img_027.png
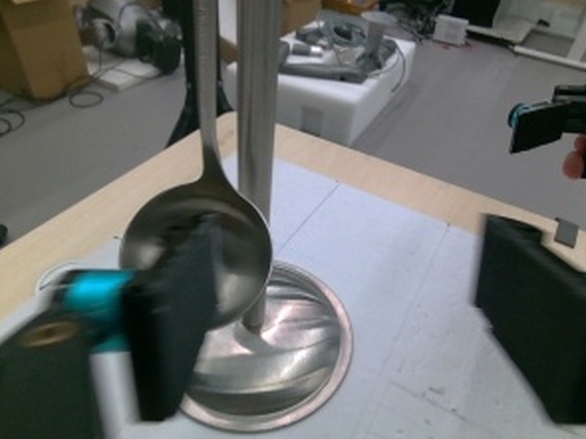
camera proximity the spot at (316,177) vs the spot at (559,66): the spot at (316,177)
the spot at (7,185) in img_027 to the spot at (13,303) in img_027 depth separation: 44.8 inches
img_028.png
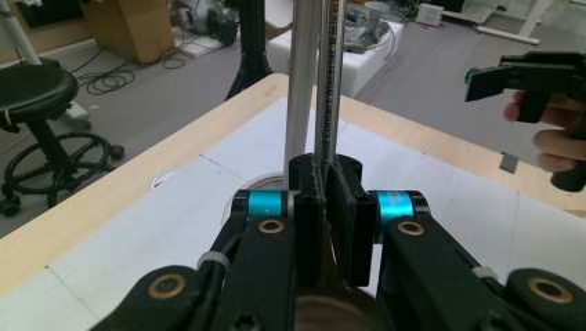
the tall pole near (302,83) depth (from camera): 8.4 inches
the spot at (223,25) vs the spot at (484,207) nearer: the spot at (484,207)
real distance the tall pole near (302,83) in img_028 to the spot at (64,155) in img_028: 47.3 inches
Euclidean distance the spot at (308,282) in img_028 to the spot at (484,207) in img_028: 14.7 inches
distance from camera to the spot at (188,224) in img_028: 13.1 inches
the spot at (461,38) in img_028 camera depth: 108.3 inches
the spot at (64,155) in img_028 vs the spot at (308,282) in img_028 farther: the spot at (64,155) in img_028
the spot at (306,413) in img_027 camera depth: 10.8 inches
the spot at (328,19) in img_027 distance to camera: 97.9 inches
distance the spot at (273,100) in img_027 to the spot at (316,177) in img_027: 11.6 inches
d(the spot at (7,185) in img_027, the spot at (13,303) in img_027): 54.0 inches
